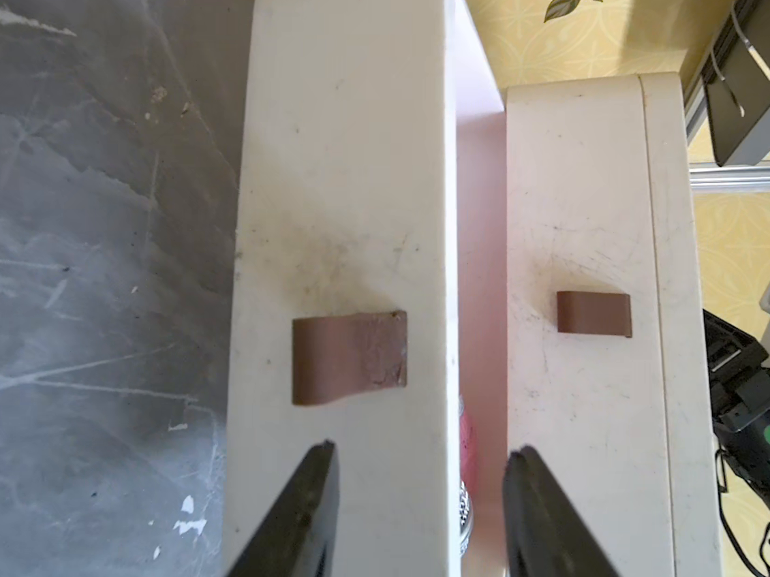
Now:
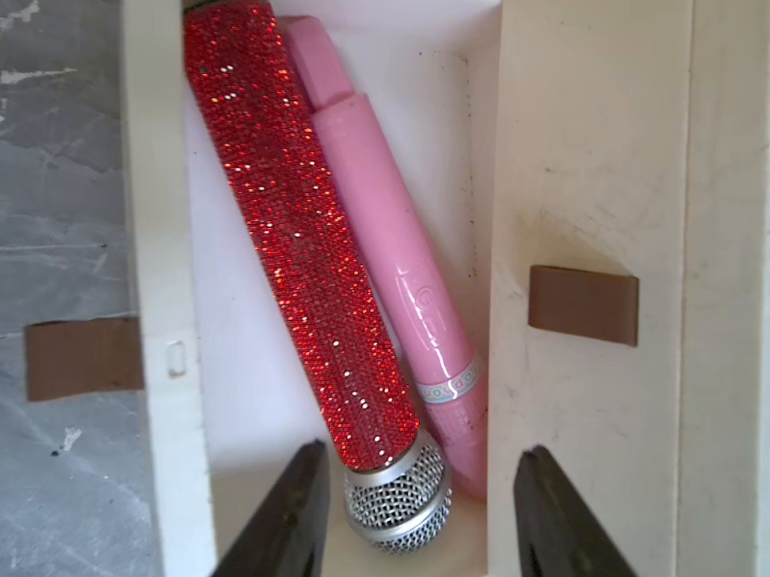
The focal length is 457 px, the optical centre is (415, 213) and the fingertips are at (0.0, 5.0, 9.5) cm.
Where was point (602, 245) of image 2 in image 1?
[602, 276]
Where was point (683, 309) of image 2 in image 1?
[659, 309]
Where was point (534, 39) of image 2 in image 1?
[539, 142]
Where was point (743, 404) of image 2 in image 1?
[695, 357]
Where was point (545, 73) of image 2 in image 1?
[549, 165]
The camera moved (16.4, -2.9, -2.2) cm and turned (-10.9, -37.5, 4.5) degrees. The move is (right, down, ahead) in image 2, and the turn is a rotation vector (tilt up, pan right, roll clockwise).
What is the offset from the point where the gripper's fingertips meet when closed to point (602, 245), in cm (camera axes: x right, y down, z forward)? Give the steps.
Same point in image 1: (602, 276)
Lens distortion: small
Without the rotation = (602, 276) rotated by (10.9, 37.5, -4.5) degrees = (1199, 154)
Shift in x = 1199 - 602 = 597 px
Pixels from centre = 1199 - 415 = 784 px
Depth = (focal length * move right - pixels from centre * move ahead) / shift = (457 * 16.4 - 784 * (-2.2)) / 597 = (7494.8 - (-1724.8)) / 597 = 9219.6 / 597 = 15.4 cm
Right of the camera = (x - centre x) * depth / focal length = (602 - 415) * 15.4 / 457 = 6.3 cm
Down from the camera = (y - centre y) * depth / focal length = (245 - 213) * 15.4 / 457 = 1.1 cm
From the fingertips = (right, down, depth) - fingertips = (6.3, 1.1, 15.4) - (0.0, 5.0, 9.5) = (6.3, -3.9, 5.9) cm
Between the fingers? no
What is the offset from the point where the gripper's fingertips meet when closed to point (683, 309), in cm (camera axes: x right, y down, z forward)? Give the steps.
Same point in image 1: (659, 309)
Lens distortion: small
Without the rotation = (659, 309) rotated by (10.9, 37.5, -4.5) degrees = (1408, 212)
Shift in x = 1408 - 683 = 725 px
Pixels from centre = 1408 - 415 = 993 px
Depth = (focal length * move right - pixels from centre * move ahead) / shift = (457 * 16.4 - 993 * (-2.2)) / 725 = (7494.8 - (-2184.6)) / 725 = 9679.4 / 725 = 13.4 cm
Right of the camera ≈ 7.9 cm
Down from the camera ≈ 2.6 cm
From the fingertips = (right, down, depth) - fingertips = (7.9, 2.6, 13.4) - (0.0, 5.0, 9.5) = (7.9, -2.4, 3.9) cm
Between the fingers? no
